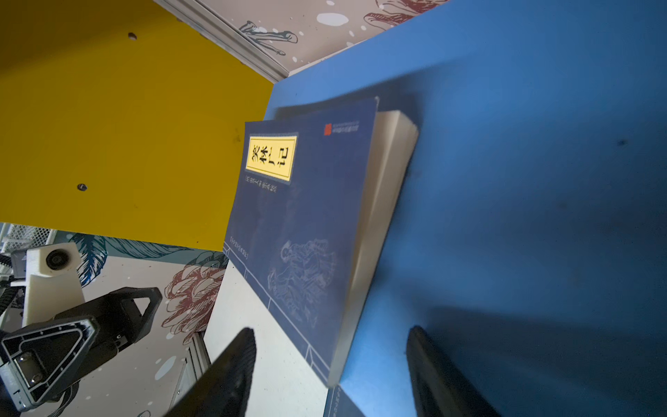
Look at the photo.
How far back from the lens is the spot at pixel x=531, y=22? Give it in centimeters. 9.5 cm, roughly.
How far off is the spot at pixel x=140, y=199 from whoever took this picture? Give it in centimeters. Roughly 22.2 cm.
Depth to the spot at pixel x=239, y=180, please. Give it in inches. The spot at pixel x=239, y=180 sits about 9.4 in away.
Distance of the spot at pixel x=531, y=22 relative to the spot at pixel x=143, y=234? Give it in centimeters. Approximately 31.2 cm.
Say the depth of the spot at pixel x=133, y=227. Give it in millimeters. Around 222 mm.
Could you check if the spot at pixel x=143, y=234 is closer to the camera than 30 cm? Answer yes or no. Yes.
